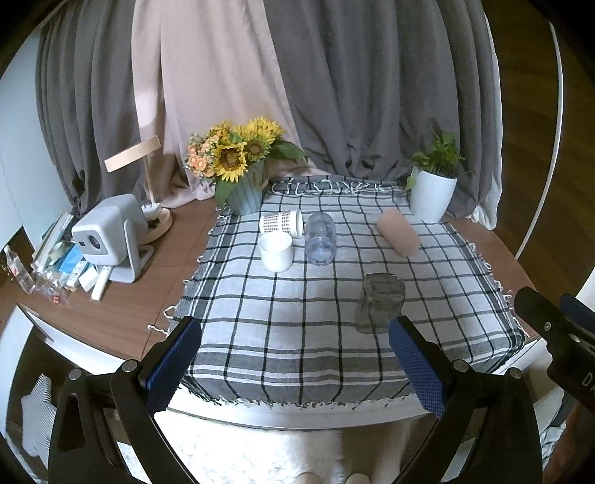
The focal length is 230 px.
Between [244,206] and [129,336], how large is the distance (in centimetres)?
45.8

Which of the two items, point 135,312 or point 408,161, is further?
point 408,161

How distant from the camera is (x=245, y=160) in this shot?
0.47m

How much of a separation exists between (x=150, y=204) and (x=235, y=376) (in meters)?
0.70

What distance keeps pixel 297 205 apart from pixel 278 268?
0.941 ft

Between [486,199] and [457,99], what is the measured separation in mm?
343

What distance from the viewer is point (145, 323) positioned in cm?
37.5

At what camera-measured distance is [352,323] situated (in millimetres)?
366

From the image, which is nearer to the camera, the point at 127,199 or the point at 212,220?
the point at 127,199

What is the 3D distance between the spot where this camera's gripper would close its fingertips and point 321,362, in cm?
22.9

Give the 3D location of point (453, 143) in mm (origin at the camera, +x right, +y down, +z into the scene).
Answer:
(483, -330, 511)

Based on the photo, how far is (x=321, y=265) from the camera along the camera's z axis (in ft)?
1.56

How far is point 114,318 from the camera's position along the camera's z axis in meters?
0.38

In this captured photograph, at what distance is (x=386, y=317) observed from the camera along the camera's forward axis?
319 mm

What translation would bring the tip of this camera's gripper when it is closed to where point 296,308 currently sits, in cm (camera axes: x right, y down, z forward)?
(0.4, 6.3, 26.8)

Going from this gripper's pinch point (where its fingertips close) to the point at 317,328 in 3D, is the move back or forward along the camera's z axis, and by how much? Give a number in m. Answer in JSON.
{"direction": "forward", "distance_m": 0.232}

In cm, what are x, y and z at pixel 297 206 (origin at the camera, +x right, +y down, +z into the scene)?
(0.9, -13.9, 67.9)

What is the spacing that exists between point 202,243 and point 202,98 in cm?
43.3

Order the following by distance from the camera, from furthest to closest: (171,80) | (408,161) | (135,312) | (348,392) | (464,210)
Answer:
(408,161) > (464,210) > (171,80) > (135,312) > (348,392)

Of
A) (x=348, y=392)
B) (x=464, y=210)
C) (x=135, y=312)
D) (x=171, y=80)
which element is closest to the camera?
(x=348, y=392)

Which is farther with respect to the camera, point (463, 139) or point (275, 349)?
point (463, 139)

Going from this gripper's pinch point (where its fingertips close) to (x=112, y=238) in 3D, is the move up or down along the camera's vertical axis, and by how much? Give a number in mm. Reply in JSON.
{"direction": "up", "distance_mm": 66}

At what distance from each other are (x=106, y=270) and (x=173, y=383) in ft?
1.97

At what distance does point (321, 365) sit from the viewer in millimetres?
310

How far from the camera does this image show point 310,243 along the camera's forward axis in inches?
17.63

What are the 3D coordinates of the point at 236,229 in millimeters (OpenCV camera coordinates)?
(-155, -61, 598)

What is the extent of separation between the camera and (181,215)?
0.70 meters
